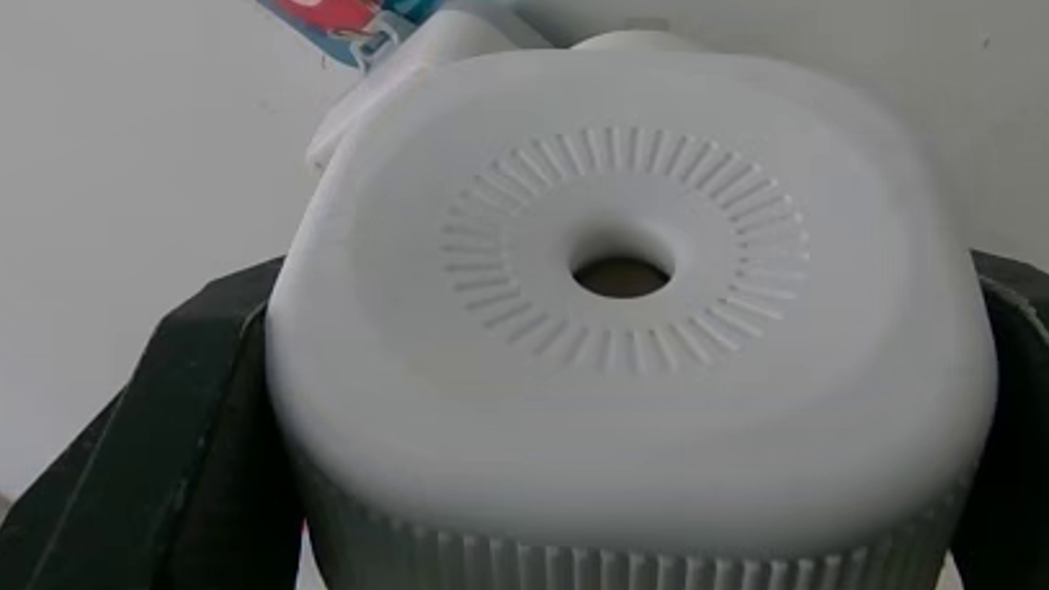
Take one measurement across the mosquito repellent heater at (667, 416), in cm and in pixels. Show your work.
Actual size ≈ 4.9 cm
Endpoints: (272, 374), (977, 449)
Apparent size = sqrt((977 - 272)^2 + (449 - 374)^2) = 709 px
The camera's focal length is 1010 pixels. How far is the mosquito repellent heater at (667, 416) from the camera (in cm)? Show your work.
Depth = focal length * actual size / apparent size = 1010 * 4.9 / 709 = 7.0 cm
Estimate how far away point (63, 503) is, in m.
0.062
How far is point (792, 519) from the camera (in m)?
0.063
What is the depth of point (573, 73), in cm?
9.5
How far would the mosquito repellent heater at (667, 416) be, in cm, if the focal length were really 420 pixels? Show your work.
Depth = focal length * actual size / apparent size = 420 * 4.9 / 709 = 2.9 cm
